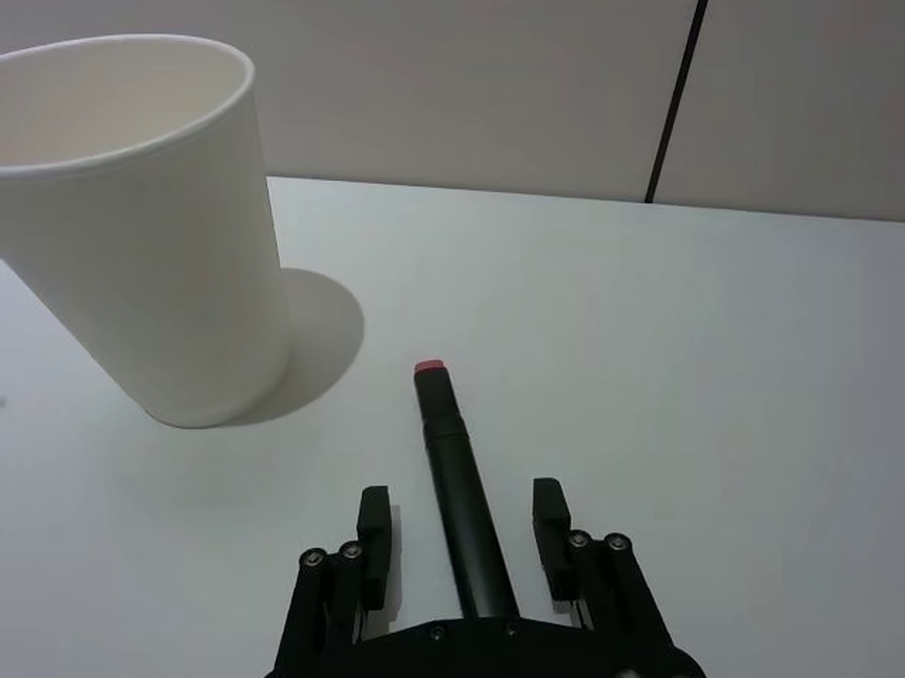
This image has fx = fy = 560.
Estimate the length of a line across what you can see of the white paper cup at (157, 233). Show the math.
Actual size ≈ 14.1 cm
Opposite edges: (73, 42), (242, 424)
Size in the image = √((242 - 73)² + (424 - 42)²) = 418 px
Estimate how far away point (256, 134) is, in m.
0.163
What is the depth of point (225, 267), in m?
0.167
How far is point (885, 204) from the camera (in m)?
0.295
